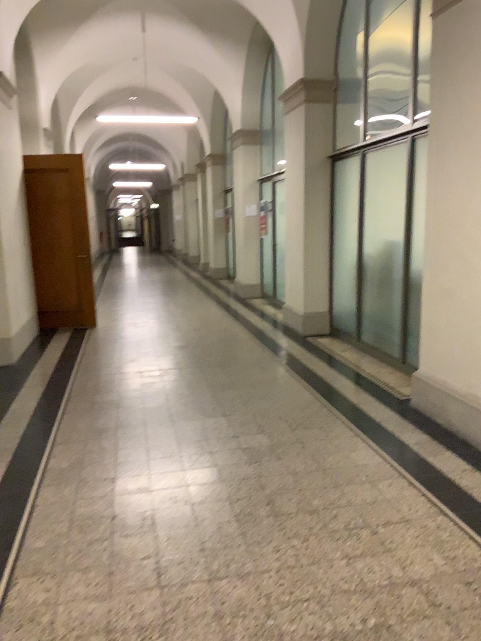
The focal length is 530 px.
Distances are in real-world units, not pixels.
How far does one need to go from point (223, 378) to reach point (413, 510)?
2437mm

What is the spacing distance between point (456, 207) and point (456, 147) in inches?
15.8

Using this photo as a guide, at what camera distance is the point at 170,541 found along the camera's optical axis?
2469 millimetres

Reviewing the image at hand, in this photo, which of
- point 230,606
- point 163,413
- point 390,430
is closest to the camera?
point 230,606

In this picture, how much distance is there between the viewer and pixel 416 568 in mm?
2242

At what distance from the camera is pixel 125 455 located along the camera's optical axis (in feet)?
11.0

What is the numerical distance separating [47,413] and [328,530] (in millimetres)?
2515

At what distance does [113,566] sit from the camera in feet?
7.54

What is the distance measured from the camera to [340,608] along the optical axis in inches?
79.8

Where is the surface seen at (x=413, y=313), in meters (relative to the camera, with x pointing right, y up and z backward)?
(1.33, 0.00, -4.07)

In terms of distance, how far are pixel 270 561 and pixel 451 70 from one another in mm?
3177

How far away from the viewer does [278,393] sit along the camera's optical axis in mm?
4500

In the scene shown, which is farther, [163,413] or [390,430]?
[163,413]

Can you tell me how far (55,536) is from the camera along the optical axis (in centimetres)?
252

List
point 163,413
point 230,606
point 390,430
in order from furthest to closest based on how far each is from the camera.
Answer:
point 163,413 → point 390,430 → point 230,606

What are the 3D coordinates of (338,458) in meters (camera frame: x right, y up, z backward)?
(0.61, -0.90, -3.30)

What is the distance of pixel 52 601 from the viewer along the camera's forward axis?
6.85 feet

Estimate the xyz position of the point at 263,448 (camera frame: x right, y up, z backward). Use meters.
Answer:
(0.15, -0.87, -3.46)

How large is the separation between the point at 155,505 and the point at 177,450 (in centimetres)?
66

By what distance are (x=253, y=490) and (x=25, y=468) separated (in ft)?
4.61

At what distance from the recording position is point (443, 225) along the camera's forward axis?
12.3 ft
